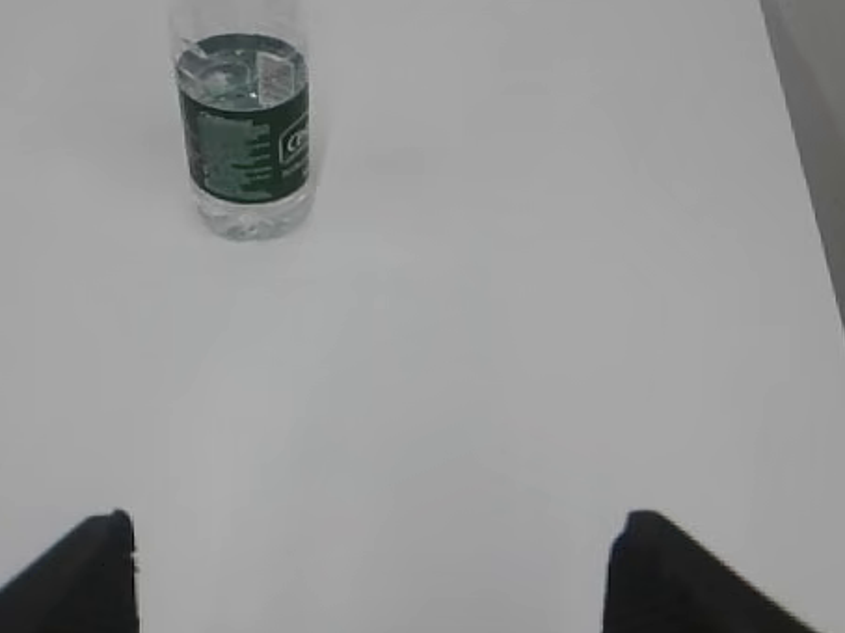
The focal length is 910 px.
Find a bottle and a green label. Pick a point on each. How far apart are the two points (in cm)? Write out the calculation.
Bottle: at (237, 38), depth ≈ 38.4 cm
Green label: at (250, 155), depth ≈ 41.9 cm
Gap in the image plane ≈ 4.1 cm
Depth gap = 41.9 - 38.4 = 3.5 cm
Total distance = √(gap in the image plane² + depth gap²) = √(4.1² + 3.5²) = 5.4 cm
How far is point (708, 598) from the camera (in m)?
0.097
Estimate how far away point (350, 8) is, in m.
0.590
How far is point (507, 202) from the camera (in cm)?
49.2
